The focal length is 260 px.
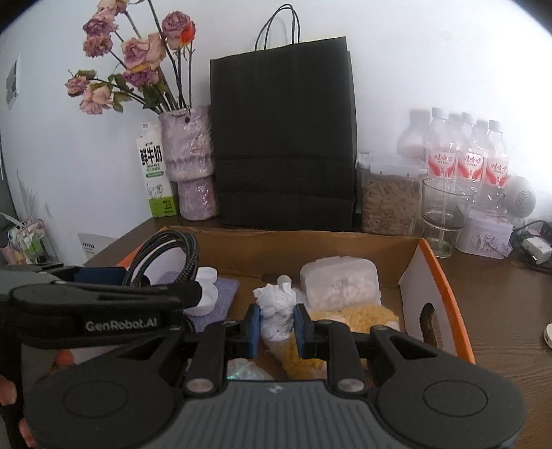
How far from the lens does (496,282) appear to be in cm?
27.0

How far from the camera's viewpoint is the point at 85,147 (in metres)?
0.717

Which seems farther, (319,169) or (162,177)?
(162,177)

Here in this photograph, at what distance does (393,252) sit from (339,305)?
0.368ft

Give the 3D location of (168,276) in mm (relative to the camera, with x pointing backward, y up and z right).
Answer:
(-304, -34, -137)

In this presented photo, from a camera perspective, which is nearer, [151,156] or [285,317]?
[285,317]

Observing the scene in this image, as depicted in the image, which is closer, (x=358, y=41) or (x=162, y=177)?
(x=358, y=41)

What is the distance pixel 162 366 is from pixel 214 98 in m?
0.459

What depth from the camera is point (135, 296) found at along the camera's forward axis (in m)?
0.116

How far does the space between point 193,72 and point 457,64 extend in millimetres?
556

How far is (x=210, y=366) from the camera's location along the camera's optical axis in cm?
6.3

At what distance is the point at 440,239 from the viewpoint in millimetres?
345

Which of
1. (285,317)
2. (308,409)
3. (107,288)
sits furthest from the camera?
(285,317)

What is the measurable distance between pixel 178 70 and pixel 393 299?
501mm

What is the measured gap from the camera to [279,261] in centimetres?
31.7

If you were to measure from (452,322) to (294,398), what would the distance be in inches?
6.46

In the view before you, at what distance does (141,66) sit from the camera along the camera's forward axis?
302 millimetres

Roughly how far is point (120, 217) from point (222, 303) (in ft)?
2.529

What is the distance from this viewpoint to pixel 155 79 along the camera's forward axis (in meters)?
0.343

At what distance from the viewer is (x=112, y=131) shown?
63.7cm

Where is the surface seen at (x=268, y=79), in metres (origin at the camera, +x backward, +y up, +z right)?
(-0.355, 0.278, -0.014)

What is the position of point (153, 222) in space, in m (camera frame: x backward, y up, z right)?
(-0.561, 0.063, -0.293)

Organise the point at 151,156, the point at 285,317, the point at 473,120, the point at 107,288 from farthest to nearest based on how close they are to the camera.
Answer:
the point at 151,156 → the point at 473,120 → the point at 285,317 → the point at 107,288
